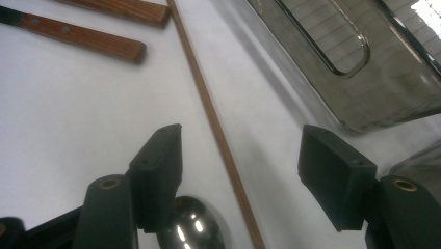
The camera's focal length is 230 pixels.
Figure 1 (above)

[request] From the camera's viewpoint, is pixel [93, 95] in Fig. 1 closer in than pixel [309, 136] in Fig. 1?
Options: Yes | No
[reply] No
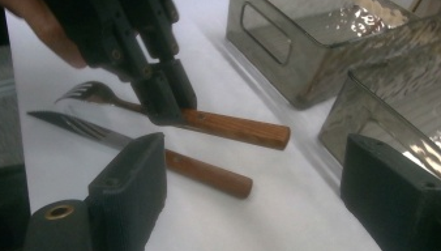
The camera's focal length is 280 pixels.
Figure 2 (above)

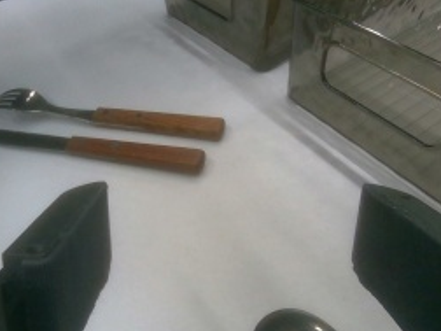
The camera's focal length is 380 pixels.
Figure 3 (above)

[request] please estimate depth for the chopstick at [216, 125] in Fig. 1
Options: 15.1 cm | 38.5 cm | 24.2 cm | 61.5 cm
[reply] 15.1 cm
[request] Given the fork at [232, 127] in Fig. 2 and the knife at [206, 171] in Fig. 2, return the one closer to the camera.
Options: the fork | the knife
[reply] the fork
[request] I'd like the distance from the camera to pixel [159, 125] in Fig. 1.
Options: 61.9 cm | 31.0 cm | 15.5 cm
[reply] 15.5 cm
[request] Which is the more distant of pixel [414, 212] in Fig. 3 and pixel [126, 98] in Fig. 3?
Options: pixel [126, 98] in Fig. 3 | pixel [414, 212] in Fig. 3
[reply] pixel [126, 98] in Fig. 3
